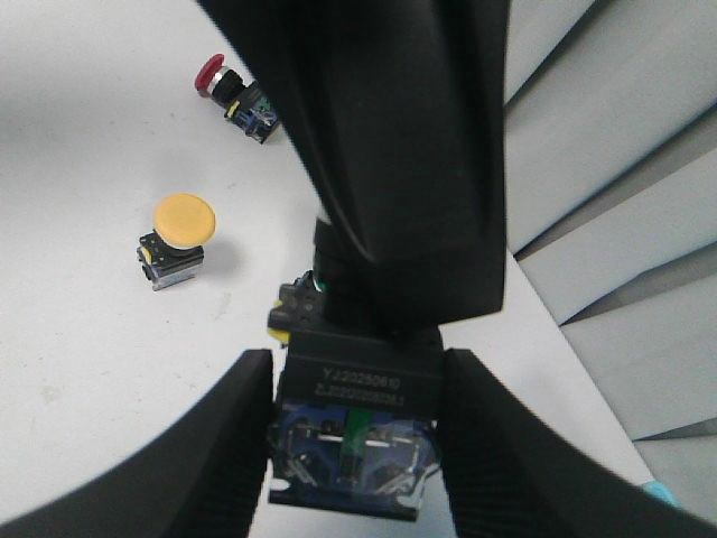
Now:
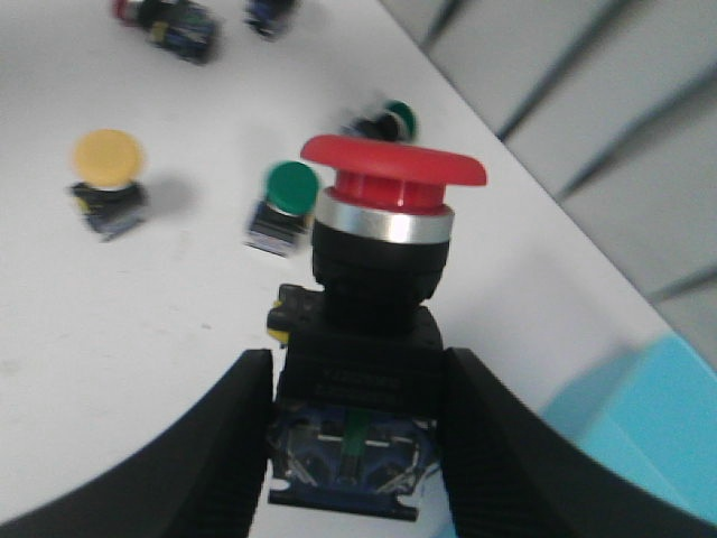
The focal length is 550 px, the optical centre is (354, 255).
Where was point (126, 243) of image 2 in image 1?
[173, 295]
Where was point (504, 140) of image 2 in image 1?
[519, 258]
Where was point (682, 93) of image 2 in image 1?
[689, 257]
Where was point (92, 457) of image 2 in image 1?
hidden
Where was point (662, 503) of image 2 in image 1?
on the gripper
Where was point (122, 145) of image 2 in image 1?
[201, 212]
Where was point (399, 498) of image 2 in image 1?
moved
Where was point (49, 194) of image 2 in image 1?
[114, 238]
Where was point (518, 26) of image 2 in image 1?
[550, 167]
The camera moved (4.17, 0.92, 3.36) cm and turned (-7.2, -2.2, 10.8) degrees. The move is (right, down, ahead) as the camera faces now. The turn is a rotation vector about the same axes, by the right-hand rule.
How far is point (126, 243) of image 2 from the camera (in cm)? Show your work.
Match in image 1: (173, 295)
Lens distortion: small
With the camera's turn undone = (173, 295) rotated by (7.2, 2.2, -10.8) degrees = (201, 257)
Disparity in x = 201 − 126 = 75 px
Pixels from centre = 201 − 354 = -153 px
Depth = (focal length × move right − pixels from centre × move ahead) / disparity = (550 × 4.17 − (-153) × 3.36) / 75 = (2293.5 − (-514.08)) / 75 = 2807.58 / 75 = 37.4 cm
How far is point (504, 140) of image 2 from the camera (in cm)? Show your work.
Match in image 1: (519, 258)
Lens distortion: small
With the camera's turn undone = (519, 258) rotated by (7.2, 2.2, -10.8) degrees = (535, 155)
Disparity in x = 535 − 504 = 31 px
Pixels from centre = 535 − 354 = 181 px
Depth = (focal length × move right − pixels from centre × move ahead) / disparity = (550 × 4.17 − 181 × 3.36) / 31 = (2293.5 − 608.16) / 31 = 1685.34 / 31 = 54.4 cm
